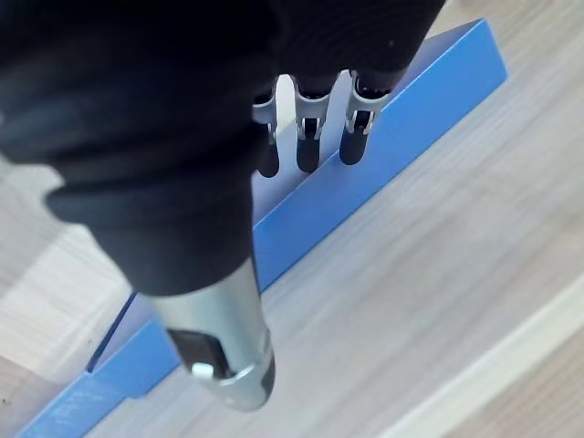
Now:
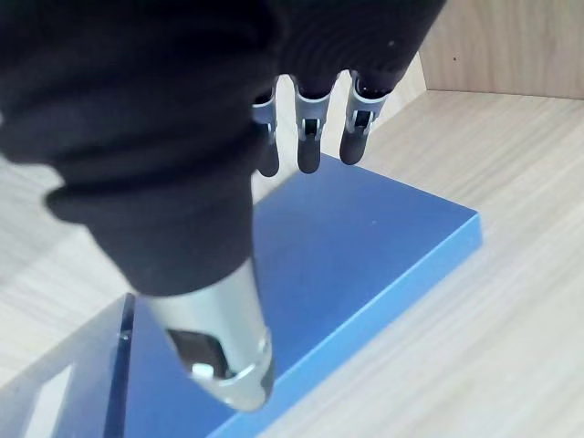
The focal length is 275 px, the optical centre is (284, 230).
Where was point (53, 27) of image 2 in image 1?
on the gripper
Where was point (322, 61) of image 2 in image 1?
on the gripper
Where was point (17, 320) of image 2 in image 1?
[63, 261]
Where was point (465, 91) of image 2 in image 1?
out of view
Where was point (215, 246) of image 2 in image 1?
on the gripper
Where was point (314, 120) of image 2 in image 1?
on the gripper
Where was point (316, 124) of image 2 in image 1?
on the gripper
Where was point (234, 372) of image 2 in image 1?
on the gripper
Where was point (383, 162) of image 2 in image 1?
hidden
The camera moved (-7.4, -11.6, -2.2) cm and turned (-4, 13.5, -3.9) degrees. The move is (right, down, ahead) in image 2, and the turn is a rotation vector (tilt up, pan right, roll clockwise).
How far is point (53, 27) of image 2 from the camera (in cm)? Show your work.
In image 1: it moves with the camera, so can't triangulate
Estimated depth ≈ 3.2 cm
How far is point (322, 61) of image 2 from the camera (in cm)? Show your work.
In image 1: it moves with the camera, so can't triangulate
Estimated depth ≈ 6.9 cm
